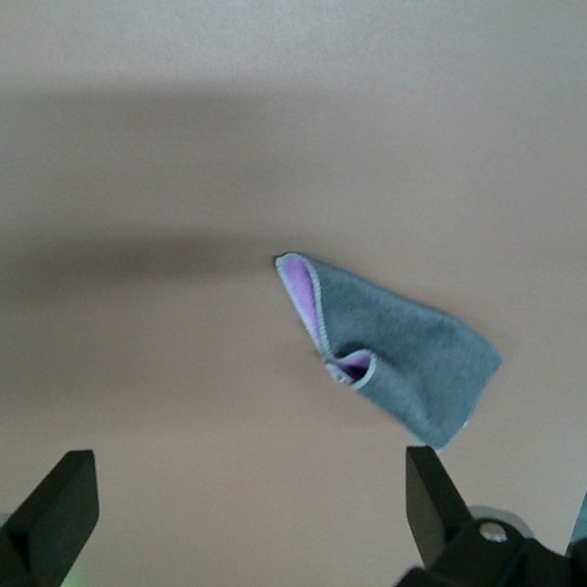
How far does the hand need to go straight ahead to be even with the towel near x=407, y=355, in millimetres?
285
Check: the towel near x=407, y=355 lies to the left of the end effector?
Nope
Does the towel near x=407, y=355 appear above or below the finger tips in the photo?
Above
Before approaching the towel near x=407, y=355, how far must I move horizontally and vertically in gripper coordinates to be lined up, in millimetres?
right 117, down 54
